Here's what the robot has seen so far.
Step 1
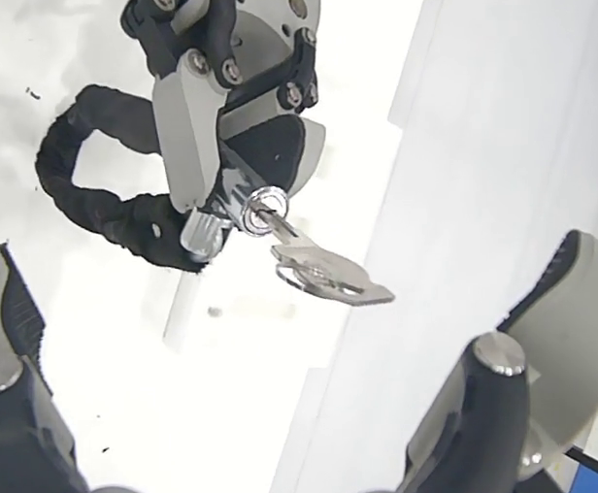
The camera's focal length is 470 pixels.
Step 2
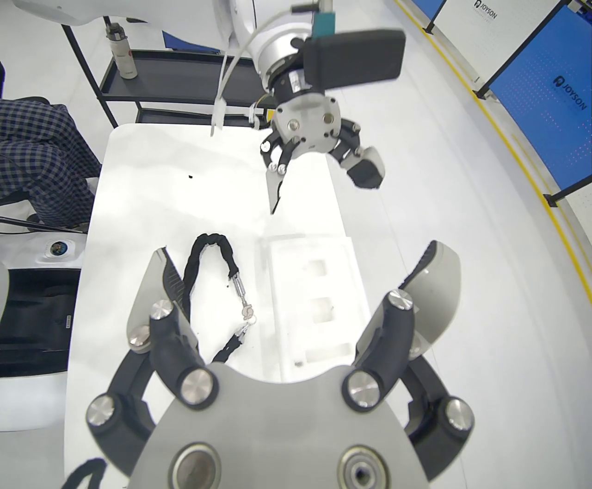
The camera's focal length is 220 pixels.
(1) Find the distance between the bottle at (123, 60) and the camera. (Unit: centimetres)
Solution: 83.2
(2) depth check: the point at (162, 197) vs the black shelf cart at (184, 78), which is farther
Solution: black shelf cart at (184, 78)
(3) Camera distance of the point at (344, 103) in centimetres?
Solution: 173.5
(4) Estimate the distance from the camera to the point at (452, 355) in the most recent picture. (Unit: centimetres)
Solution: 114.0
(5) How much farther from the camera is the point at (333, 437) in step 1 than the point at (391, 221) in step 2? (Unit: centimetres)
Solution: 22.7
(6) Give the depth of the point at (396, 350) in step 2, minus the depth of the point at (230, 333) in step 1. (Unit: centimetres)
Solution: -41.9
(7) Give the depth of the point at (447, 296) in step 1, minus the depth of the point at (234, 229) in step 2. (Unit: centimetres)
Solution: 128.6
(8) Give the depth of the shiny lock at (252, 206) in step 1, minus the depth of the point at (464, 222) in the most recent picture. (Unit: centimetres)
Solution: -137.1
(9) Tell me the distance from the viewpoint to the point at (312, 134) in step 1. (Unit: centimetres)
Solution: 17.4
